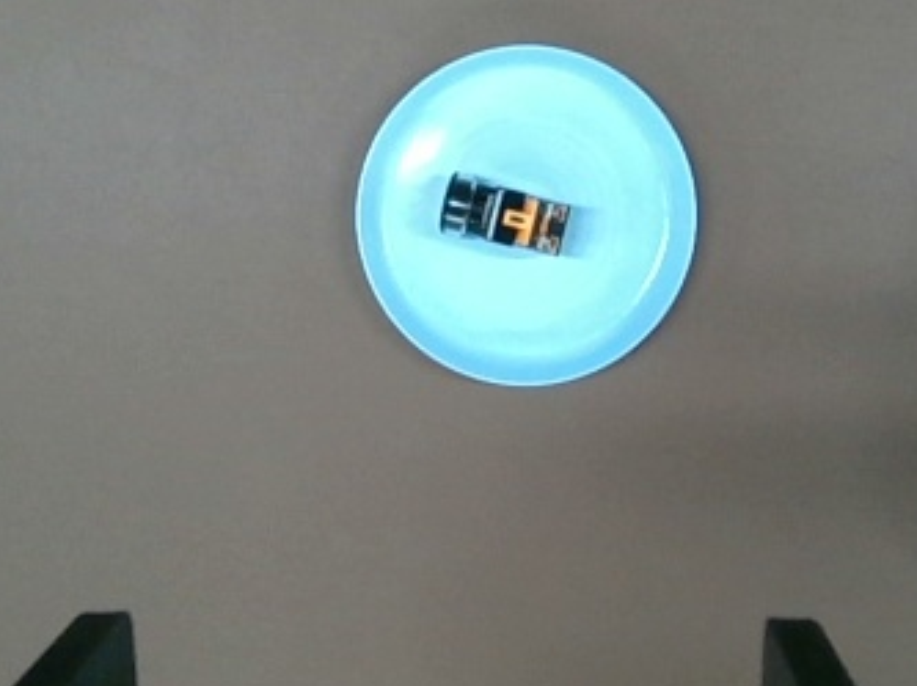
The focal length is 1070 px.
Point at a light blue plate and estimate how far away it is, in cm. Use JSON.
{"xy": [546, 122], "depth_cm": 59.3}
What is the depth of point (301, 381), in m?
0.61
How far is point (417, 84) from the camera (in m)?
0.60
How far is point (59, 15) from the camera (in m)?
0.60
